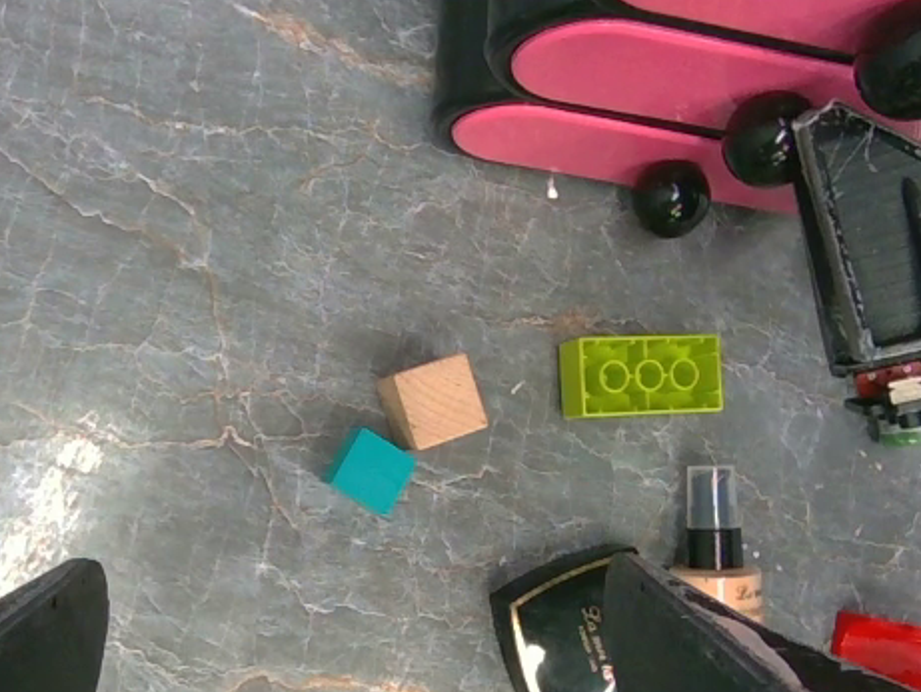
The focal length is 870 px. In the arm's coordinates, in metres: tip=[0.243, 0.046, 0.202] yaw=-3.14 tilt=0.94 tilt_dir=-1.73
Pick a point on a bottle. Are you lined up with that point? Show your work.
Bottle: at (722, 547)
Going straight down, the gripper lands at: (251, 536)
Offset right in the picture ≈ 0.189 m
Offset up in the picture ≈ -0.005 m
Picture right, in the arm's axes = (cos(yaw), sin(yaw)) = (cos(-3.14), sin(-3.14)) = (-1.000, -0.002)
Picture up, in the arm's axes = (-sin(yaw), cos(yaw)) = (0.002, -1.000)
Move = offset right * picture right + offset up * picture up = 0.189 * (-1.000, -0.002) + (-0.005) * (0.002, -1.000) = (-0.189, 0.005) m
New position = tip + move = (0.243, 0.046) + (-0.189, 0.005) = (0.054, 0.051) m
Distance to move = sqrt((-0.189)^2 + 0.005^2) = 0.189 m
Lined up (within 0.02 m)? 0.189 >= 0.02, so no
